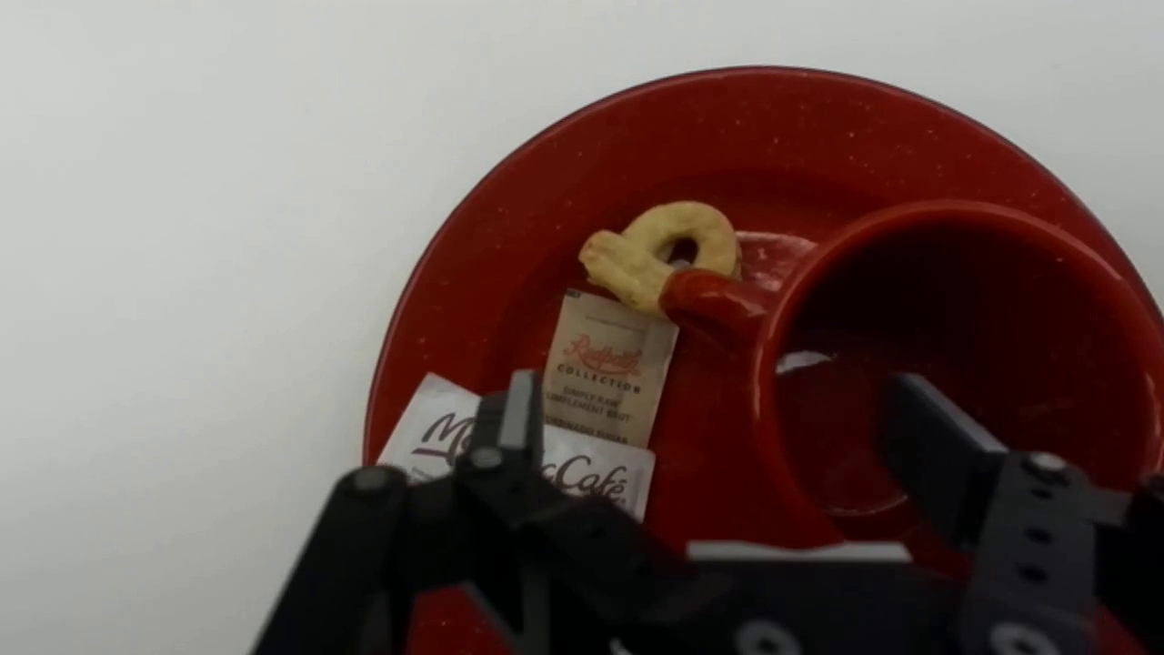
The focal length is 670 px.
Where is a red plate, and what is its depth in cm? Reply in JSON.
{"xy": [786, 144], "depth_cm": 22.5}
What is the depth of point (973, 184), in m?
0.212
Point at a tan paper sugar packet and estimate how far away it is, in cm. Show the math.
Location: (612, 347)
Opposite edges: (548, 353), (663, 384)
Size in the image = sqrt((663 - 548)**2 + (384 - 353)**2) = 119 px
Actual size ~ 4.1 cm
Depth = focal length * actual size / size in the image = 670 * 4.1 / 119 = 23.1 cm
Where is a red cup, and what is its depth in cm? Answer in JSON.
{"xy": [951, 292], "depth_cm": 19.3}
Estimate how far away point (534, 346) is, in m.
0.236
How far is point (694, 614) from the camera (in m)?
0.075
